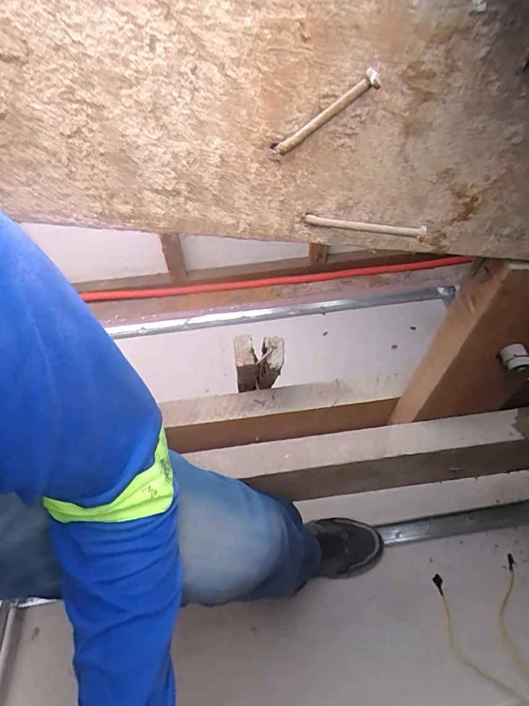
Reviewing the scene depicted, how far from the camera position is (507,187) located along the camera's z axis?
0.918 feet

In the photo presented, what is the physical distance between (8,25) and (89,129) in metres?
0.05

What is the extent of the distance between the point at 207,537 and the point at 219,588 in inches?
1.99

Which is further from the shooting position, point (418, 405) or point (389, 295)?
point (389, 295)

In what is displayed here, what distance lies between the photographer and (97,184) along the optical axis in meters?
0.24

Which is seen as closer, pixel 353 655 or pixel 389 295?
pixel 353 655

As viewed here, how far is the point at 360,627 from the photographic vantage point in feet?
2.73

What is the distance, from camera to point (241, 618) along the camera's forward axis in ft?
2.77

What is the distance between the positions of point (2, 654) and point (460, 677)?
856mm

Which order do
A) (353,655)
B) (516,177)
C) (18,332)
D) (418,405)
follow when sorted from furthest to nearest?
(353,655)
(418,405)
(516,177)
(18,332)

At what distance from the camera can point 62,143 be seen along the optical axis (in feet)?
0.73

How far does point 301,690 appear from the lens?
77.4cm

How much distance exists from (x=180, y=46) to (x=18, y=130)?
9.1cm

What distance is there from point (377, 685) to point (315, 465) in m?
0.54

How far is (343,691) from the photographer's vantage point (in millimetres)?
770

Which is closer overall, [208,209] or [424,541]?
[208,209]

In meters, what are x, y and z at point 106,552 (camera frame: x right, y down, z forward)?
(-0.117, 0.148, 0.316)

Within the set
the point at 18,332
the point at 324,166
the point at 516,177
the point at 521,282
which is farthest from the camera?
the point at 521,282

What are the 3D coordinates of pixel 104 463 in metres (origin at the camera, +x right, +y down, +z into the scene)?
(-0.105, 0.072, 0.279)

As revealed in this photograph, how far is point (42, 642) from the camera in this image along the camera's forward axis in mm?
825

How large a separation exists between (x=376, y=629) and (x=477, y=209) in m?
0.84

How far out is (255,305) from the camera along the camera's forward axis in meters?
1.34

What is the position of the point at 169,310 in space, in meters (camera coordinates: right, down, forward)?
(-0.295, -0.133, 1.322)
